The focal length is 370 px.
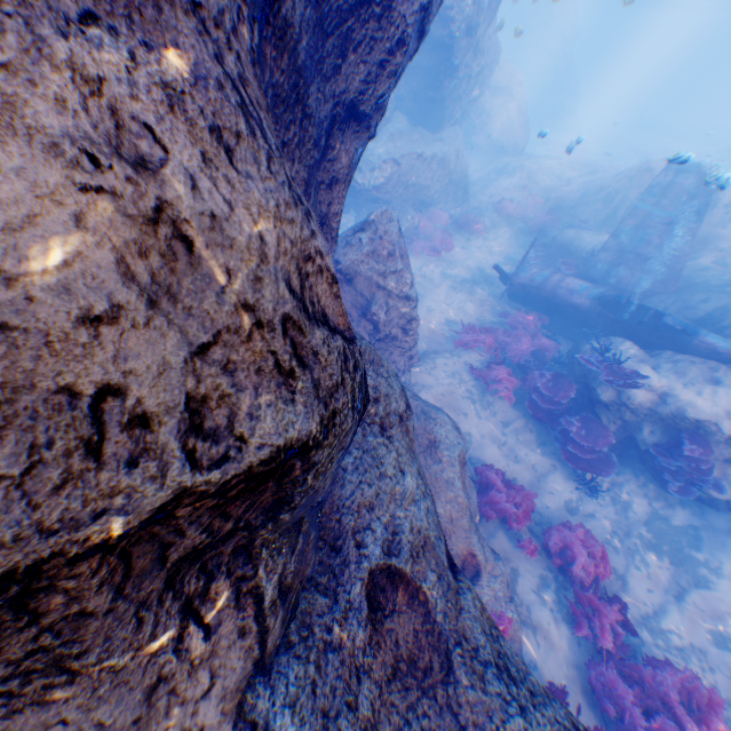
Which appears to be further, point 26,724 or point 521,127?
point 521,127

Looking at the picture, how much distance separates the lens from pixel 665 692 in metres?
5.63

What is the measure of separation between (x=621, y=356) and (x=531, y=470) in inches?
149

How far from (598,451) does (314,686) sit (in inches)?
365

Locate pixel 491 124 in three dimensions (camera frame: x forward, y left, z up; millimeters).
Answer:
(23982, -8230, 15772)

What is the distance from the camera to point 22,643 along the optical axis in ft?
4.53

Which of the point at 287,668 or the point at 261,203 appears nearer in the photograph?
the point at 261,203

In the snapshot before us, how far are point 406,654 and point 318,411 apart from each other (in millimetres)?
2079

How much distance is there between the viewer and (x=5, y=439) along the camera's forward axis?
1.13 metres

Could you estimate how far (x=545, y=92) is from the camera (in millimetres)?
44069

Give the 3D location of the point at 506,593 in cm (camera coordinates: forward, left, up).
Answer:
(611, -235, -381)

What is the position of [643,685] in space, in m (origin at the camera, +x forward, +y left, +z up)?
(5.71, -4.34, -5.00)

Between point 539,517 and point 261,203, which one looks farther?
point 539,517

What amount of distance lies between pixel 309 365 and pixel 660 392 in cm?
1013

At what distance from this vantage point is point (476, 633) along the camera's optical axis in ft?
9.65

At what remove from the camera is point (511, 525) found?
7.62 m

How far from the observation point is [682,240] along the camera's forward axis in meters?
12.2

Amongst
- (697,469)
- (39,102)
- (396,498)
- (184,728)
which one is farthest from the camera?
(697,469)

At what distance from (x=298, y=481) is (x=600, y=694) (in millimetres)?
6921

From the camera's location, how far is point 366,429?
354 centimetres

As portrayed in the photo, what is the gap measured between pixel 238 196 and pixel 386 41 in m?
4.19

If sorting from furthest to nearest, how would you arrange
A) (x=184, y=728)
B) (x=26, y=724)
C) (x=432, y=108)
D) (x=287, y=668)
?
(x=432, y=108)
(x=287, y=668)
(x=184, y=728)
(x=26, y=724)

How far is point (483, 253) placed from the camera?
17.0 meters
